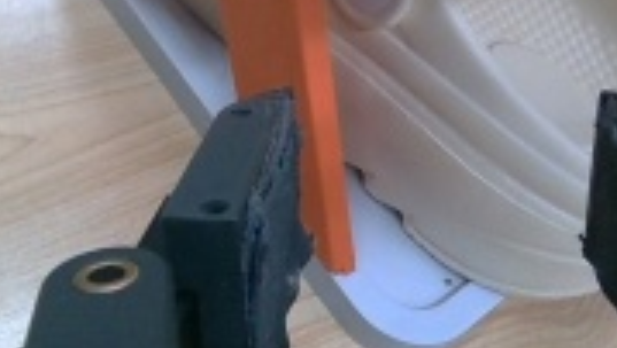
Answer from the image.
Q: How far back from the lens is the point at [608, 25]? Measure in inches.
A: 8 inches
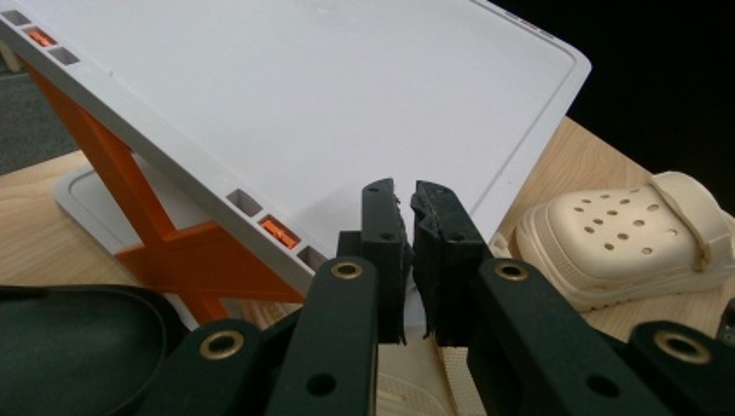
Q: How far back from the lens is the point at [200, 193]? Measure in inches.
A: 4 inches
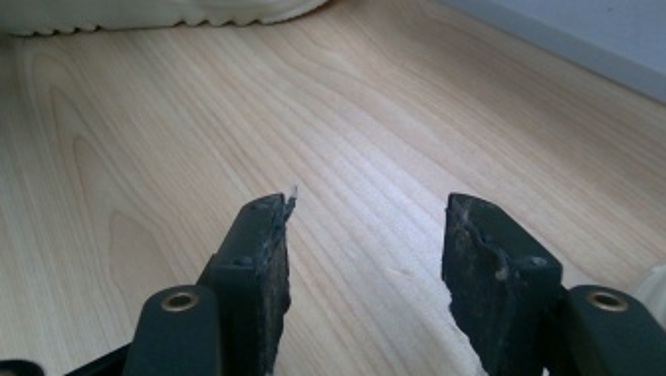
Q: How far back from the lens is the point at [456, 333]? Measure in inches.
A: 5 inches
